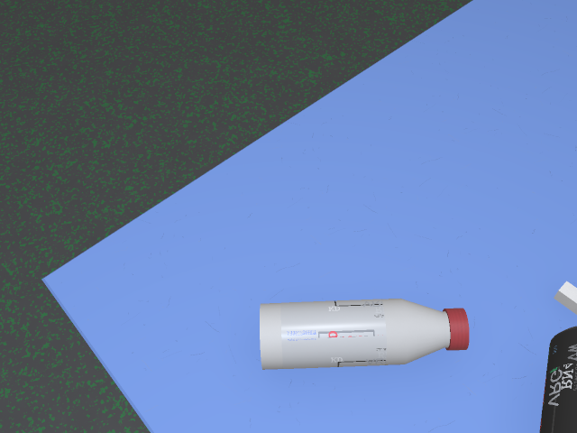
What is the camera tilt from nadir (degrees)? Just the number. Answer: 34
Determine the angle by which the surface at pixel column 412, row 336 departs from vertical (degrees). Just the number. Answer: 51
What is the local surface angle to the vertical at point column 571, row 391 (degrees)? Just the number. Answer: 41
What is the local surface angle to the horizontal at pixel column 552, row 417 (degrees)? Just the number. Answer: 71
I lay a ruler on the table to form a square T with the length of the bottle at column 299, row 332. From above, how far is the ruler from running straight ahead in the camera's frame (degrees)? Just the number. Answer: 2
